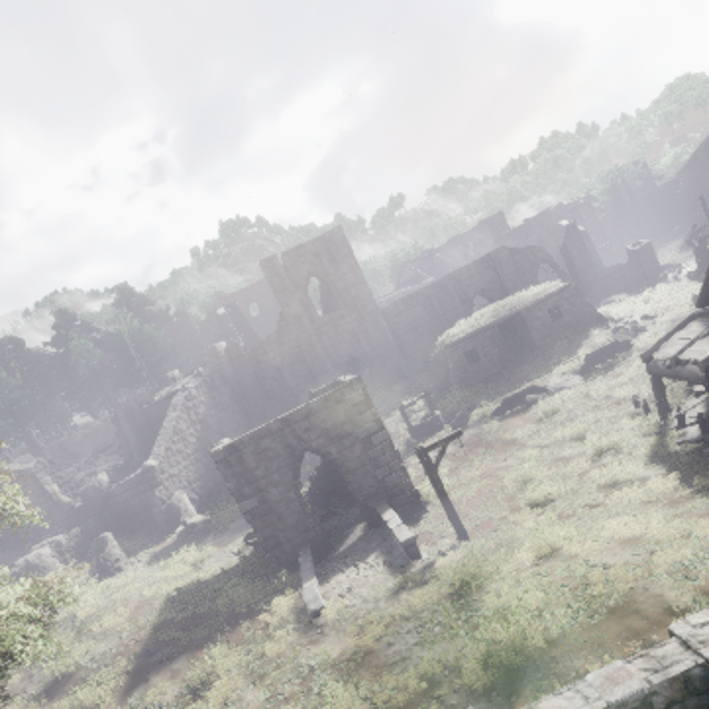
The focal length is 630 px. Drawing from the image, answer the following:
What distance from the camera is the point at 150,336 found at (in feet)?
173

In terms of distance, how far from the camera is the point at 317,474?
2814 cm

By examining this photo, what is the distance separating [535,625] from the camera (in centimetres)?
1216

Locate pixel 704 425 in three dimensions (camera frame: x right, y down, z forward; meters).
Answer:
(11.34, 2.32, 19.54)

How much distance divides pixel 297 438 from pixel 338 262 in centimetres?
2289

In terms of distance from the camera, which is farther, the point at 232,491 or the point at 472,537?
the point at 232,491

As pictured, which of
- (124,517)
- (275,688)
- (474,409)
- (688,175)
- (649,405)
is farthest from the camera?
(688,175)

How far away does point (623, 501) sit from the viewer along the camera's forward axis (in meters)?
17.4

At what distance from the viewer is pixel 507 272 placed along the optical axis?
4482 centimetres

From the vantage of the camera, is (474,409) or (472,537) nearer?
(472,537)

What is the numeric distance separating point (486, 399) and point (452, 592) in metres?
19.2

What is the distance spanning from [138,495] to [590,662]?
2957 centimetres

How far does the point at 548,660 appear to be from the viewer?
11554 mm

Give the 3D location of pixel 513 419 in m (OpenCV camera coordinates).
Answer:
(7.65, 3.21, 29.61)

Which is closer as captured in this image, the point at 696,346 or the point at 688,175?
the point at 696,346

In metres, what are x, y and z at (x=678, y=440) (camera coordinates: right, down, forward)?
(10.92, 2.94, 20.28)

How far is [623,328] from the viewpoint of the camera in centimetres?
3314

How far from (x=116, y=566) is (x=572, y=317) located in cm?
2796

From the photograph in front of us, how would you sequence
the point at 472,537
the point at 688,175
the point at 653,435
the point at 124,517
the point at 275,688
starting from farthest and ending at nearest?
the point at 688,175, the point at 124,517, the point at 653,435, the point at 472,537, the point at 275,688

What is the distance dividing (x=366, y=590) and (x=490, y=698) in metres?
5.86

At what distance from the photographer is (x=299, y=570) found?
69.2ft

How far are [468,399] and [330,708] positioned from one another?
75.7ft

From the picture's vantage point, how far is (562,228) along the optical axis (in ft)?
182
